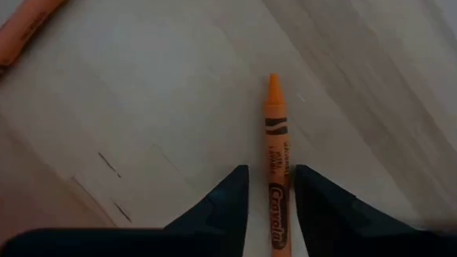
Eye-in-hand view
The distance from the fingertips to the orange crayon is 0.9 cm.
